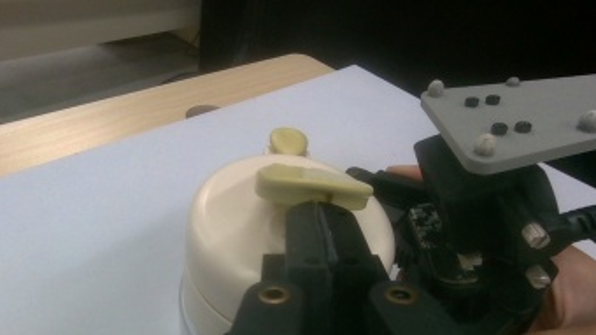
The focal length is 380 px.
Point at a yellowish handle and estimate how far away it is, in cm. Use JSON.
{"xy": [311, 185], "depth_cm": 9.8}
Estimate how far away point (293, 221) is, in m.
0.096
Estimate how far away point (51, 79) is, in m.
1.551
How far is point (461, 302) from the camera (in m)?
0.136
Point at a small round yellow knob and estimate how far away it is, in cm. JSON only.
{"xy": [288, 139], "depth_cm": 17.8}
